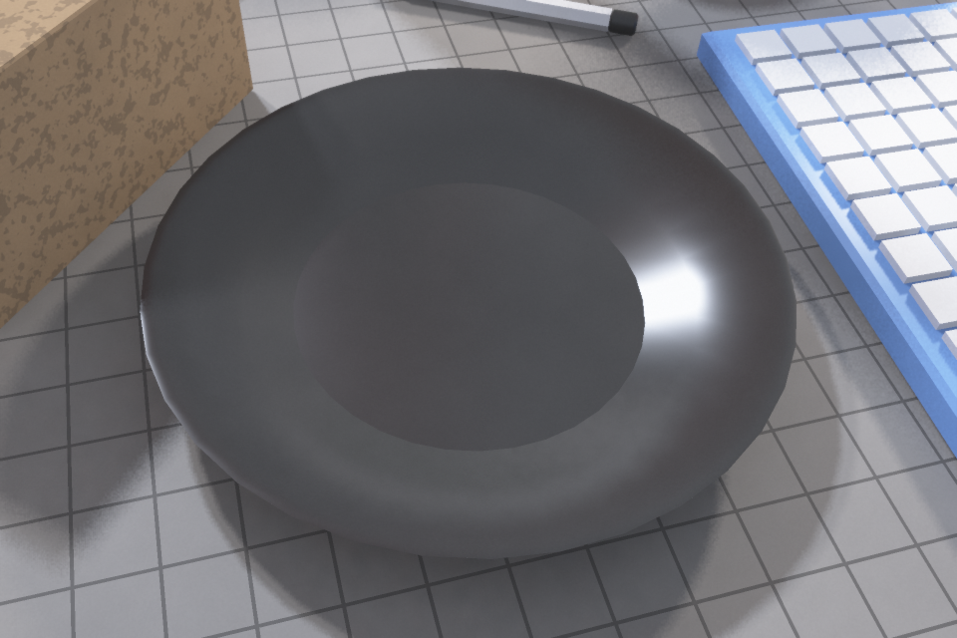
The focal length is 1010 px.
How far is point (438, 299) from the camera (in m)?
0.313
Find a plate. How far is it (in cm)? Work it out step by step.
Position in the image: (469, 313)
Edge pixels: (141, 296), (795, 329)
Size in the image = sqrt((795 - 141)**2 + (329 - 296)**2) = 655 px
Real size ~ 18.7 cm
Depth = focal length * real size / size in the image = 1010 * 18.7 / 655 = 28.8 cm
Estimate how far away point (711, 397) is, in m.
0.279
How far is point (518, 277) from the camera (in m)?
0.320
